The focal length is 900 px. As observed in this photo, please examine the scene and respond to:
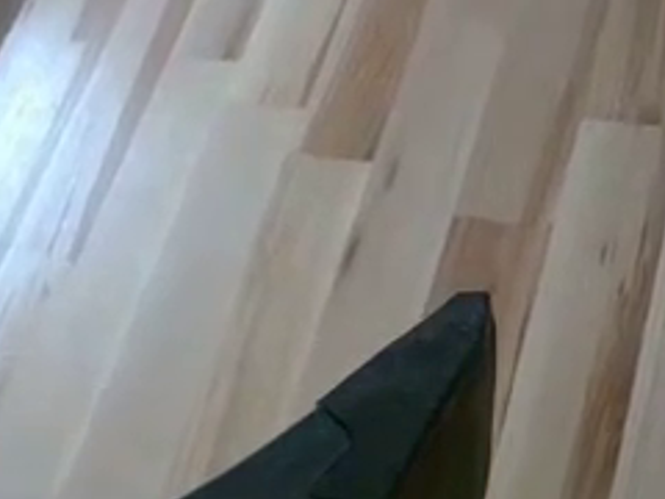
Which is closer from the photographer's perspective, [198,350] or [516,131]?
[516,131]

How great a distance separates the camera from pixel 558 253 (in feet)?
1.124

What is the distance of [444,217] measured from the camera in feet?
1.223

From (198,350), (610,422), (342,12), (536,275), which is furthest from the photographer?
(342,12)

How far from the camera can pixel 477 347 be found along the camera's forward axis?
90mm

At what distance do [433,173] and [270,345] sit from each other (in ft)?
0.321

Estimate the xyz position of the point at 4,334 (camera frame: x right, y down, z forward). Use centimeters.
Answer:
(-14.5, 3.7, 45.8)

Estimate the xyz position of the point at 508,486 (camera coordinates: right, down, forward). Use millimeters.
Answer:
(63, 84, 321)

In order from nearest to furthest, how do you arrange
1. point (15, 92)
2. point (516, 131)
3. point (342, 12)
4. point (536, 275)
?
point (536, 275), point (516, 131), point (342, 12), point (15, 92)

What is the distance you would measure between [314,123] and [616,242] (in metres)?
0.156

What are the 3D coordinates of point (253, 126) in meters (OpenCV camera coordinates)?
(-0.035, -0.059, 0.438)

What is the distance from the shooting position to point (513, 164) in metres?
0.366

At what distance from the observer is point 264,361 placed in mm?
388

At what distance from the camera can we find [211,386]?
395mm

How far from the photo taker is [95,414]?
1.368 feet

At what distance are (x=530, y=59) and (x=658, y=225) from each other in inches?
3.90

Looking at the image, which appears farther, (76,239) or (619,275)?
(76,239)

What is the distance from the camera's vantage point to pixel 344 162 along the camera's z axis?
0.406 metres

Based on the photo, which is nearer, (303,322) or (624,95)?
(624,95)

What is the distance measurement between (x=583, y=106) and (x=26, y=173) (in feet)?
0.938

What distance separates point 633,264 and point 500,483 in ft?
0.308

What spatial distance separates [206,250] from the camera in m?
0.423

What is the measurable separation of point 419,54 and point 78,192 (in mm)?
181
